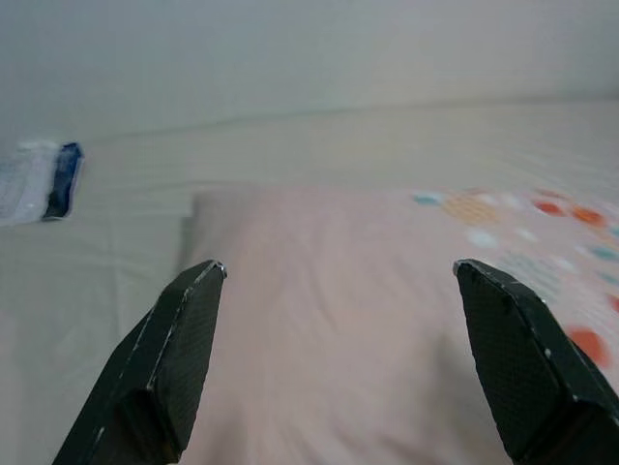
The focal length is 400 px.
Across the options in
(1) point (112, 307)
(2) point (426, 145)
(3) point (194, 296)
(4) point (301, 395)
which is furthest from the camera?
(2) point (426, 145)

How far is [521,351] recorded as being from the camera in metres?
0.08

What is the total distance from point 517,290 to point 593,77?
119.4 cm

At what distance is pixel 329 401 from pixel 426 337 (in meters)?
0.09

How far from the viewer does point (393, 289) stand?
1.089 feet

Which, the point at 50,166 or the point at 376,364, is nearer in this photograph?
the point at 376,364

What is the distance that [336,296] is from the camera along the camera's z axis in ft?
1.07

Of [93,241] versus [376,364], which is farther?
[93,241]

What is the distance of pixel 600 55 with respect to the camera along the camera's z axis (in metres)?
0.95

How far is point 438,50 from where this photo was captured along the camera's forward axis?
0.84 metres

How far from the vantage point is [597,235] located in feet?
1.33

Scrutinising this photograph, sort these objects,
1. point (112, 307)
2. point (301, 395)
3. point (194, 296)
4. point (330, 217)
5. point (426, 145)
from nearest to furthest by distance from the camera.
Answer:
point (194, 296)
point (301, 395)
point (330, 217)
point (112, 307)
point (426, 145)

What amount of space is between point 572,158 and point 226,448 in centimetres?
88.1

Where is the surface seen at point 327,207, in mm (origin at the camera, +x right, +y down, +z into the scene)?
(14, -25, 400)

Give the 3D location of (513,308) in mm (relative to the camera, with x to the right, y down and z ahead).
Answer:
(42, 16, 82)

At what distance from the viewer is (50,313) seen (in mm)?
515

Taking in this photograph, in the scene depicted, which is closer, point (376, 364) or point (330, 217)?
point (376, 364)

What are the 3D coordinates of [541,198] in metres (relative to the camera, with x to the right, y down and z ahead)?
(0.261, -0.039, 0.452)

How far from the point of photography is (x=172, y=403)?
74 mm

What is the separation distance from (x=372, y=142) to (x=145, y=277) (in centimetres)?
50.1

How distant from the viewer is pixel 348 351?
299 mm

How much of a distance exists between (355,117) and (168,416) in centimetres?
84.8

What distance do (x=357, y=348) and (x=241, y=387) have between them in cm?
9.0
